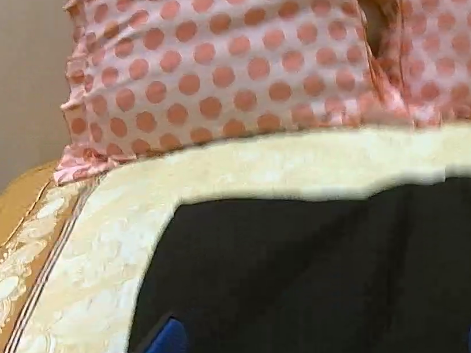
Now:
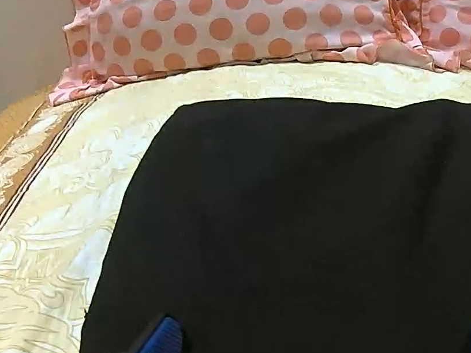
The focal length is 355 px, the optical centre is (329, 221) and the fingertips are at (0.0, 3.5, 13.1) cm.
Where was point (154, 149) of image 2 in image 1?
[161, 245]
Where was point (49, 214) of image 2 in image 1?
[72, 308]
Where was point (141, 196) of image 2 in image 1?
[154, 290]
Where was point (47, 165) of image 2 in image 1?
[61, 254]
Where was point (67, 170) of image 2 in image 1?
[82, 262]
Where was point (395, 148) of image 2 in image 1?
[366, 236]
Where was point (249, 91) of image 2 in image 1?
[242, 174]
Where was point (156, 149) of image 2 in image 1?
[162, 245]
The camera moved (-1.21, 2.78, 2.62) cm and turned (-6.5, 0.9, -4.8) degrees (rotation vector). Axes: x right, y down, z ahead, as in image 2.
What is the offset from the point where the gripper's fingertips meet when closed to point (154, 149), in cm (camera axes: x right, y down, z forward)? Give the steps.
Same point in image 1: (161, 245)
Lens distortion: too large to triangulate
Depth by eye ≈ 16.7 cm
Right of the camera ≈ -9.2 cm
Down from the camera ≈ -3.8 cm
Offset = (right, down, depth) - fingertips = (-9.2, -3.8, 16.7) - (0.0, 3.5, 13.1) = (-9.2, -7.3, 3.6) cm
If I closed now, would that point be between the fingertips? no
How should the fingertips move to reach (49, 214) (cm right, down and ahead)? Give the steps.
Same point in image 1: (72, 308)
Lens distortion: too large to triangulate
Depth by eye ≈ 16.9 cm
Right of the camera ≈ -17.4 cm
Down from the camera ≈ -0.4 cm
Offset = (right, down, depth) - fingertips = (-17.4, -0.4, 16.9) - (0.0, 3.5, 13.1) = (-17.4, -3.9, 3.8) cm
If I closed now, would that point be between the fingertips? no
